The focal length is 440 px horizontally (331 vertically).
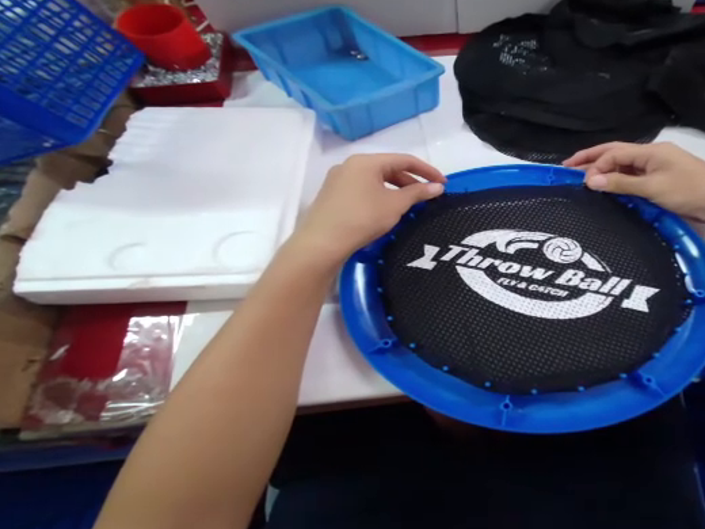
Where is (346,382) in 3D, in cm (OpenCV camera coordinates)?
(-0.2, 11.4, 33.7)

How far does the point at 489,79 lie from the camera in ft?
1.529

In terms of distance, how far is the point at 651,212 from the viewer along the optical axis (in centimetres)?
32.6

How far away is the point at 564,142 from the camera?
0.393 metres

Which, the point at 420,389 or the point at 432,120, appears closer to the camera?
the point at 420,389

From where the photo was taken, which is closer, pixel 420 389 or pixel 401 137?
pixel 420 389

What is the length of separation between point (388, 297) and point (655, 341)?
0.658ft

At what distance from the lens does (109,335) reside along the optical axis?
41.2cm

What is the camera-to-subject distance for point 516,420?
0.276 m

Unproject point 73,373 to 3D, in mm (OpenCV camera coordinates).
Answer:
(-194, 105, 400)

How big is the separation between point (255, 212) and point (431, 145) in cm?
19.3

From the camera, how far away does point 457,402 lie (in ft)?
0.952

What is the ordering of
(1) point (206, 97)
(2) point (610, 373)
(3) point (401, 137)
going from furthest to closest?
1. (1) point (206, 97)
2. (3) point (401, 137)
3. (2) point (610, 373)

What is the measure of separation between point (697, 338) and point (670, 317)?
0.088ft

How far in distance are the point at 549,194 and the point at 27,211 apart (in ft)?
1.341

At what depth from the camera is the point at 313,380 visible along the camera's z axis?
35.0 cm

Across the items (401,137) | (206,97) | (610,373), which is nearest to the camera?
(610,373)

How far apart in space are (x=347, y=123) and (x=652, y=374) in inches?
15.50

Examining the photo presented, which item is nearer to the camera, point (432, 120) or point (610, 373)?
point (610, 373)

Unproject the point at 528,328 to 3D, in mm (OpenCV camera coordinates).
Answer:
(123, 62, 296)

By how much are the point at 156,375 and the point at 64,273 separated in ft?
0.385

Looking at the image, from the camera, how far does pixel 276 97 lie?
0.520 meters

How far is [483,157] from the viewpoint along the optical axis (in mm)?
421
